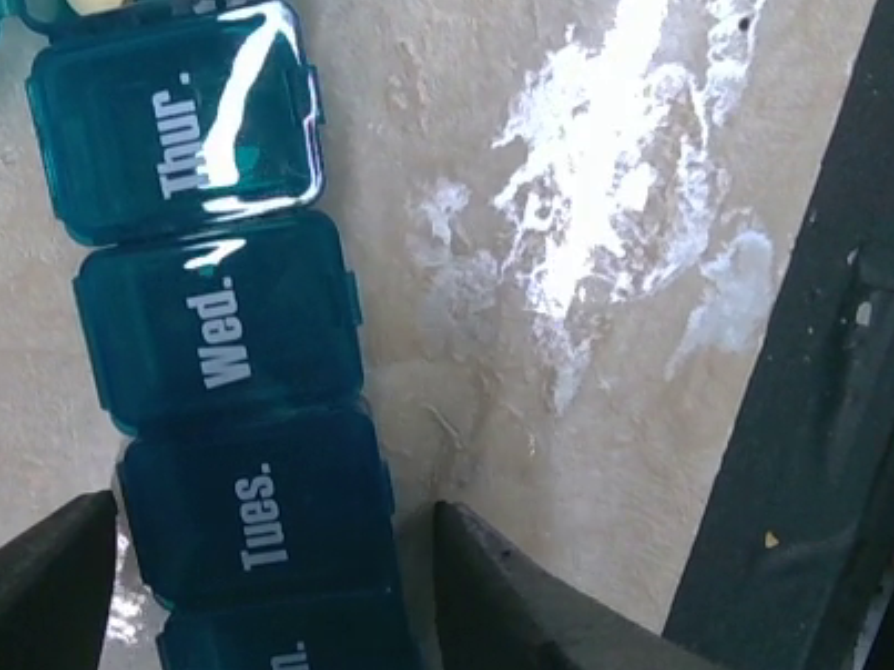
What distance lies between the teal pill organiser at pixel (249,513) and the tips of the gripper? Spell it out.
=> Two centimetres.
